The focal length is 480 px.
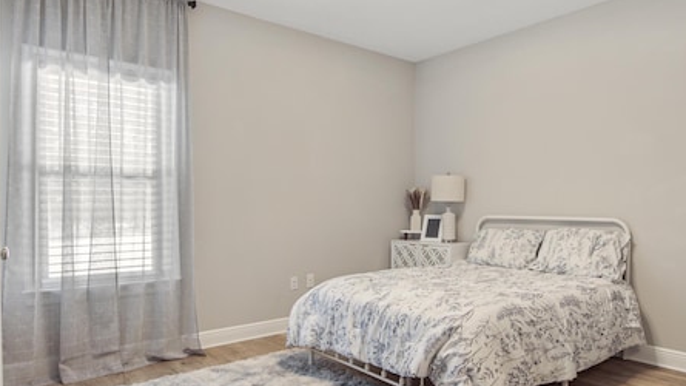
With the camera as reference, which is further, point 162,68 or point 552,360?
point 162,68

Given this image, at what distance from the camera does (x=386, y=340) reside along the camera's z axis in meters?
2.48

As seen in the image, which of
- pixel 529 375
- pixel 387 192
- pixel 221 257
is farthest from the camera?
pixel 387 192

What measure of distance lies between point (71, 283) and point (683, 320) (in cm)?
397

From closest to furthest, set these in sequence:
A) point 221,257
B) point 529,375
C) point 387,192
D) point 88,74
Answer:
point 529,375 < point 88,74 < point 221,257 < point 387,192

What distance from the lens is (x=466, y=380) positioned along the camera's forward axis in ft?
6.73

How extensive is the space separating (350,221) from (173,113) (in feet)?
6.20

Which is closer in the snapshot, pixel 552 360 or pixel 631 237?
pixel 552 360

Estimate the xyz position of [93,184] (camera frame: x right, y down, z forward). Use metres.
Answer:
(-1.61, -0.05, 3.20)

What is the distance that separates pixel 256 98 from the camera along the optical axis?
157 inches

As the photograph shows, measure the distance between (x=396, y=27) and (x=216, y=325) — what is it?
9.37 ft

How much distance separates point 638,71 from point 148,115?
348cm

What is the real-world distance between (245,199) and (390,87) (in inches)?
78.2

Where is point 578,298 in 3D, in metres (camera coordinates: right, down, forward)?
(1.39, 0.62, 2.74)

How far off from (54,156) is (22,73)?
1.68ft

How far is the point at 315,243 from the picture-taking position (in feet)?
14.3

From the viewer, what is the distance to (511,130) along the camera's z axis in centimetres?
416

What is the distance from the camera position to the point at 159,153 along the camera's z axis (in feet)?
11.3

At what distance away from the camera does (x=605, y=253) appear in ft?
10.7

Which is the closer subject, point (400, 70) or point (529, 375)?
point (529, 375)

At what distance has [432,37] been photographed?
4.35 metres

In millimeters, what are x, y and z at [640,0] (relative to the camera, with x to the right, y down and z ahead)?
(2119, -1365, 3324)

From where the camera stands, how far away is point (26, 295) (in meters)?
2.95
